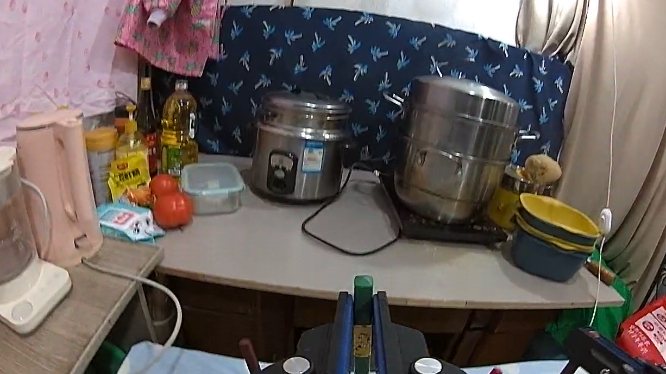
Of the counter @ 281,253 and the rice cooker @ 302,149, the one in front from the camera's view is the counter.
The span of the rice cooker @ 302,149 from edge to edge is 8.6 inches.
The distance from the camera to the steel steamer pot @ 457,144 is 26.8 inches.
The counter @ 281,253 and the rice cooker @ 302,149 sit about 10.1 inches from each other.
